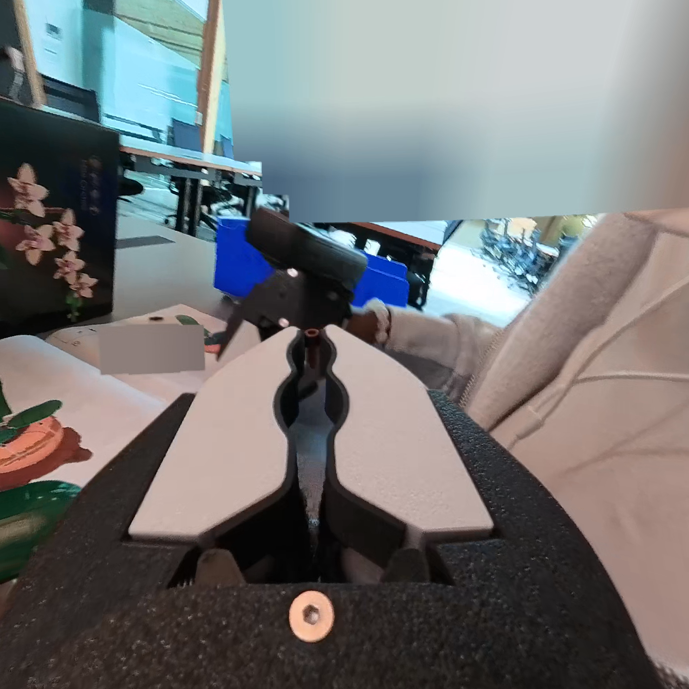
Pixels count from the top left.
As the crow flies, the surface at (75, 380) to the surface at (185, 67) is 236.0 inches.
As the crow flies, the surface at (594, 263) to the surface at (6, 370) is 18.4 inches.
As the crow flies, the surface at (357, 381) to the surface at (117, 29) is 243.6 inches.
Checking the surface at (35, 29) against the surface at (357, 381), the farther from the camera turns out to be the surface at (35, 29).
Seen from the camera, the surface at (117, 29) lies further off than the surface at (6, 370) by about 157.9 inches.
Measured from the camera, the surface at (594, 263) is 12.1 inches away.
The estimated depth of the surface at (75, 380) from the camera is 11.3 inches.
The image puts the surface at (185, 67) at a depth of 186.9 inches.
